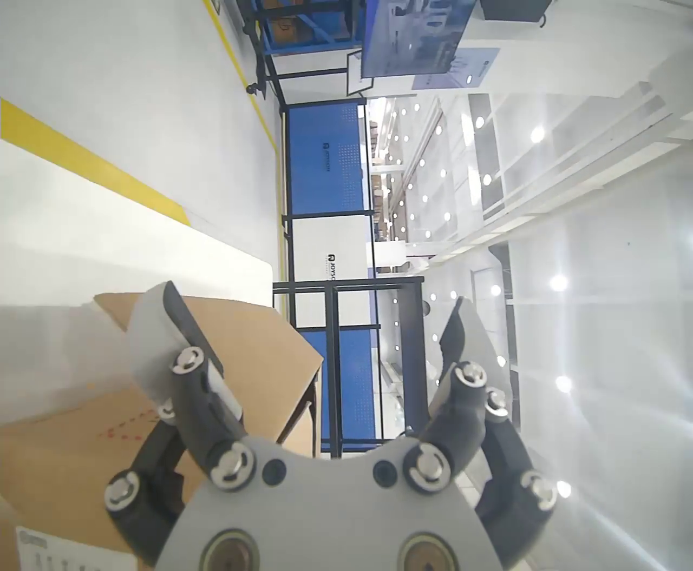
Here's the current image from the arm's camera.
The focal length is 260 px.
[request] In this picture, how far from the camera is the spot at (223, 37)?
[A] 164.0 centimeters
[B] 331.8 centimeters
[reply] [A] 164.0 centimeters
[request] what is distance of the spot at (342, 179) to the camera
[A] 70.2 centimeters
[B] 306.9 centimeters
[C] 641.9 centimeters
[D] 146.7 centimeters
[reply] [B] 306.9 centimeters
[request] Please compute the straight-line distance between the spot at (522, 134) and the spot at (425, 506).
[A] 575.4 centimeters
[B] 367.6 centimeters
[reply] [A] 575.4 centimeters
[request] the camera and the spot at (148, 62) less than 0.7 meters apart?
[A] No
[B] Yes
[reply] [A] No
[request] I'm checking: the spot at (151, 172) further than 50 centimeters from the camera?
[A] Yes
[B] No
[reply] [A] Yes
